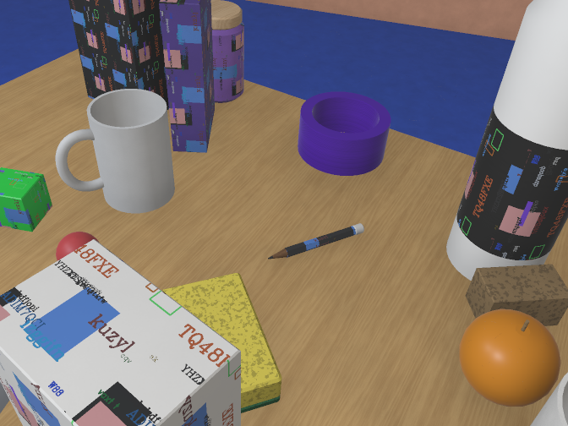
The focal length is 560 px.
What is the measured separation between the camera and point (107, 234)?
20.96 inches

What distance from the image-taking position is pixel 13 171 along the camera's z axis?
0.531 metres

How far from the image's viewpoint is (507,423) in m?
0.406

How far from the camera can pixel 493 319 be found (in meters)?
0.401

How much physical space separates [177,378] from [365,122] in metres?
0.496

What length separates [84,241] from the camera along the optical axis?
47.5 centimetres

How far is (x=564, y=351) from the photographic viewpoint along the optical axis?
457 millimetres

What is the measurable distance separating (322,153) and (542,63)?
271 millimetres

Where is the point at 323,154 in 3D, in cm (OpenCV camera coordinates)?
(4.3, -6.4, 60.9)

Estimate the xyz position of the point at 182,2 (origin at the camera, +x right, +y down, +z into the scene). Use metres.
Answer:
(-0.095, -0.198, 0.528)

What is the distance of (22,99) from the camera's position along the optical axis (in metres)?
0.703

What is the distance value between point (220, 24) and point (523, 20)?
0.364 m

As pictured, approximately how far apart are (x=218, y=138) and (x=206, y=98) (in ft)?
0.202

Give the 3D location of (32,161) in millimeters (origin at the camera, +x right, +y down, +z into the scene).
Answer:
(-270, -55, 610)

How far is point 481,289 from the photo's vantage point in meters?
0.464

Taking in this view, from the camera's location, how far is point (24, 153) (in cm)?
62.0

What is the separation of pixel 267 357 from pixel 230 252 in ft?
0.467
